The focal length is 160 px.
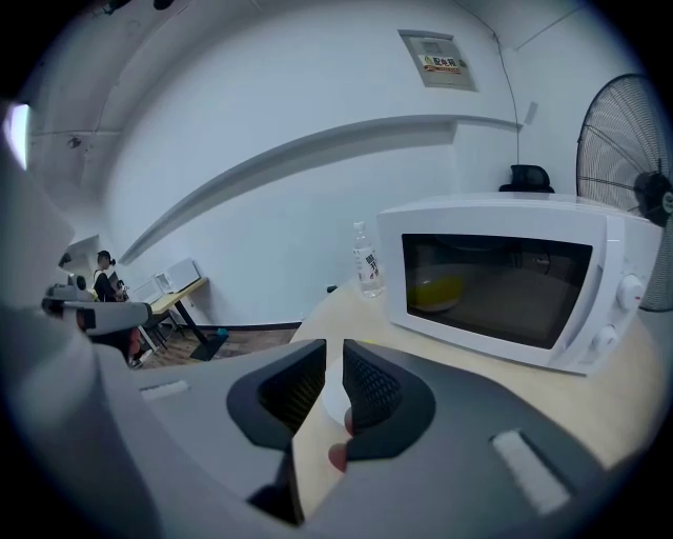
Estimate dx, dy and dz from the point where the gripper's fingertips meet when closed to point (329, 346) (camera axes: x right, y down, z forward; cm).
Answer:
(-0.9, 13.4, 22.6)

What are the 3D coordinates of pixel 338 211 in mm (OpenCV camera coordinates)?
(10, -362, 1059)

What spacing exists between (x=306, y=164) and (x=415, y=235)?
1025 millimetres

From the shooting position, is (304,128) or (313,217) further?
(313,217)

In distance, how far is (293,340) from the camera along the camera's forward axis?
374mm

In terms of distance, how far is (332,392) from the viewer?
225mm

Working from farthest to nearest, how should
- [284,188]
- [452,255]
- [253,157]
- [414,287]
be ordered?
[284,188]
[253,157]
[414,287]
[452,255]

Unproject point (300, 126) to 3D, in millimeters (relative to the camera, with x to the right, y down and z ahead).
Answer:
(-214, -803, 748)

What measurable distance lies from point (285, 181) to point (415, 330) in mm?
1143

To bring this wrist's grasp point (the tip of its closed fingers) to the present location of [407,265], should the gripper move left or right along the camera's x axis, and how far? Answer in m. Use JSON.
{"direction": "right", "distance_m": 0.127}

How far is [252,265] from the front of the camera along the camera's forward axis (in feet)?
4.192

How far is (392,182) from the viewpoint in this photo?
95.7 cm

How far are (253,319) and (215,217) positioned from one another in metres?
1.069

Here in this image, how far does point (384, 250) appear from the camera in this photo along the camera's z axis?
0.278 metres

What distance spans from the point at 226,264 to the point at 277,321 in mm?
735

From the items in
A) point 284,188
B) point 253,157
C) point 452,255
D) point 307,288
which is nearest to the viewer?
point 452,255

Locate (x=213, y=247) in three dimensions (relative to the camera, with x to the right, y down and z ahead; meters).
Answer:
(-1.139, -0.146, 1.255)

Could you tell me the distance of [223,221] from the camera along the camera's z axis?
1158 mm

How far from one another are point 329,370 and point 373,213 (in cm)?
98.4

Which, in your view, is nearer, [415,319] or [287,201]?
[415,319]

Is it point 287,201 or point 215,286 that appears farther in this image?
point 215,286

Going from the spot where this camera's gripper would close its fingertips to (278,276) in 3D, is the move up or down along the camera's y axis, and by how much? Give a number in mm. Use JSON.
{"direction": "down", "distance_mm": 54}

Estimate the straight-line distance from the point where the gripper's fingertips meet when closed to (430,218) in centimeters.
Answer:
19.9

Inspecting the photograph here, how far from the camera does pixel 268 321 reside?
58.93 inches

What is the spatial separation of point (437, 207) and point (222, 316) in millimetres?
2129

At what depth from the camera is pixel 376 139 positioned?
2.836ft

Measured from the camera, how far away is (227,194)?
3.518 ft
